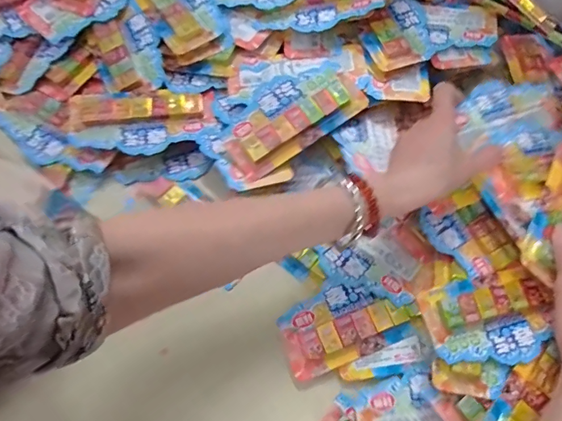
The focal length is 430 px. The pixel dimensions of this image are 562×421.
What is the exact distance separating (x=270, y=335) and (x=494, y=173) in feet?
0.841

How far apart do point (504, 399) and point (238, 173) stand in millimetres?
309

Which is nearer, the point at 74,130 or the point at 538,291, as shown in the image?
the point at 538,291

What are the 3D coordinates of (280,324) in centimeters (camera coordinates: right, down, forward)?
(0.0, 10.8, 40.0)

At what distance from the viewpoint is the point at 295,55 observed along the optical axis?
18.30 inches

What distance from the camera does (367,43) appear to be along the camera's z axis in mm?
456

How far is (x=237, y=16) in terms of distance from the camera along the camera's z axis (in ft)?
1.598

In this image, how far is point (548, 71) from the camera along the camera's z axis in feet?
1.510

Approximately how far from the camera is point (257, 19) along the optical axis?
484 mm

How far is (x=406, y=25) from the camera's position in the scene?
46.0 cm

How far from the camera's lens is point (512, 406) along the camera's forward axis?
0.327 metres

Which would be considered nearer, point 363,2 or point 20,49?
point 363,2

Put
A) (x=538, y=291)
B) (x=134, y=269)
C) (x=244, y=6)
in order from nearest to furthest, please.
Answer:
(x=134, y=269), (x=538, y=291), (x=244, y=6)

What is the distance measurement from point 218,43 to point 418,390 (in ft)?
1.326

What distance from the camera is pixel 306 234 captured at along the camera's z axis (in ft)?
1.056

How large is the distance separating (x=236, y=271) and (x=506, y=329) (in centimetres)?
24.2

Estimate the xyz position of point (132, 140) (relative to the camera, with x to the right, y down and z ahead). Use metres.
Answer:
(-0.150, -0.070, 0.452)

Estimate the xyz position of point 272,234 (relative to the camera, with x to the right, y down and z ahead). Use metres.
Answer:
(-0.006, 0.018, 0.313)

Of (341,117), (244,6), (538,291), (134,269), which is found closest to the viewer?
(134,269)

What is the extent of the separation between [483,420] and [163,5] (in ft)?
1.700

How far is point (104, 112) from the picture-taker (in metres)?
0.453

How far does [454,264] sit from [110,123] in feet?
1.213

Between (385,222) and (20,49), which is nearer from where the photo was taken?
(385,222)
